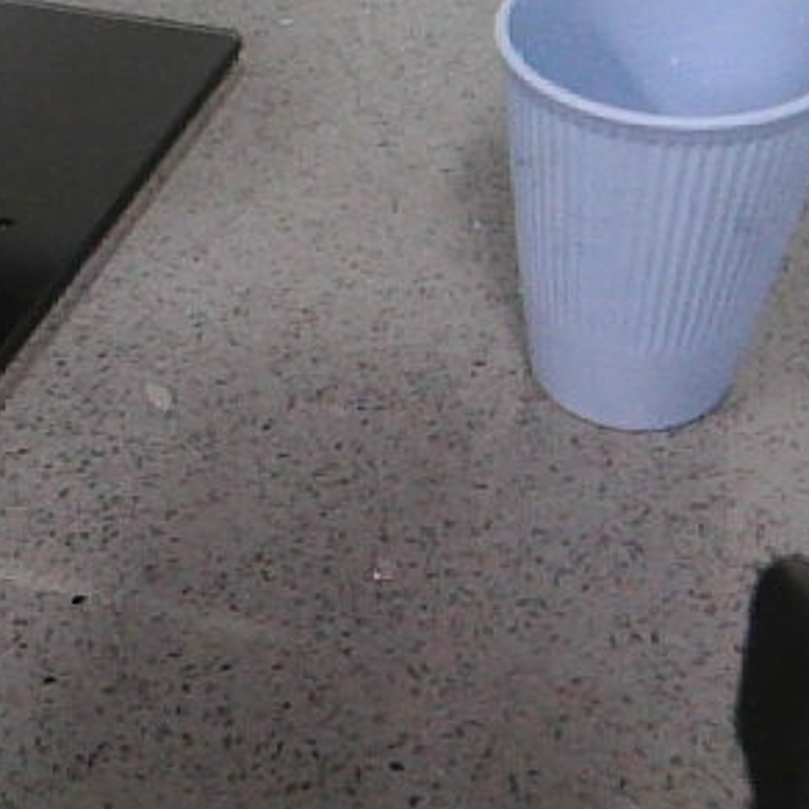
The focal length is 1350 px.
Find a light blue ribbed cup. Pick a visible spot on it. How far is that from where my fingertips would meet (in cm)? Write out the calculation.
Where the fingertips would meet: at (378, 663), depth ~ 11.7 cm
Light blue ribbed cup: at (677, 76), depth ~ 35.2 cm
Forward = object depth - fingertip depth = 35.2 - 11.7 = 23.5 cm
Right of the fingertips ~ 7.9 cm
Down from the fingertips ~ -8.9 cm
Total distance = sqrt(forward**2 + right**2 + down**2) = sqrt(23.5**2 + 7.9**2 + (-8.9)**2) = 26.3 cm
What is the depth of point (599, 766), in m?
0.292
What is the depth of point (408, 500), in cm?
35.0
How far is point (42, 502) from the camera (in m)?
0.353
